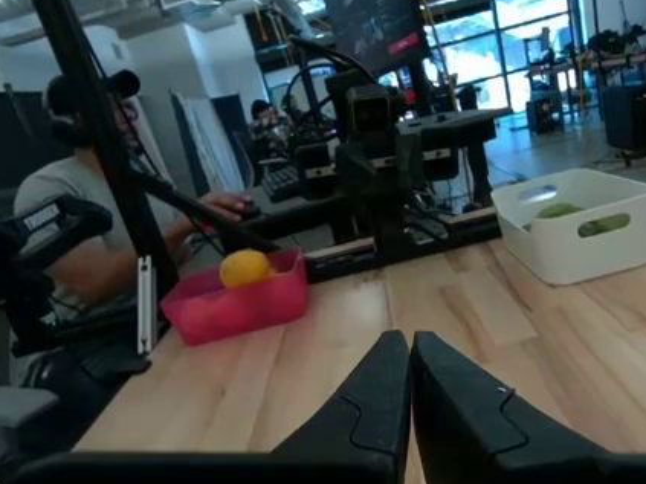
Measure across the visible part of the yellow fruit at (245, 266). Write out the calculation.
Real size ≈ 6.3 cm
Opposite edges: (220, 273), (268, 261)
Size in the image = √((268 − 220)² + (273 − 261)²) = 49 px
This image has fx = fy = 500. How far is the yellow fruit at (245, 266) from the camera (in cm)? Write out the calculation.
Distance = focal length × real size ÷ size in the image = 500 × 6.3 ÷ 49 = 64.3 cm
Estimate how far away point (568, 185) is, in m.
0.69
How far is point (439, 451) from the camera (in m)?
0.08
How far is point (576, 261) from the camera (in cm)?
53.5
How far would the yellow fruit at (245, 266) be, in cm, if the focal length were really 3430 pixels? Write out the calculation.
Distance = focal length × real size ÷ size in the image = 3430 × 6.3 ÷ 49 = 441.0 cm
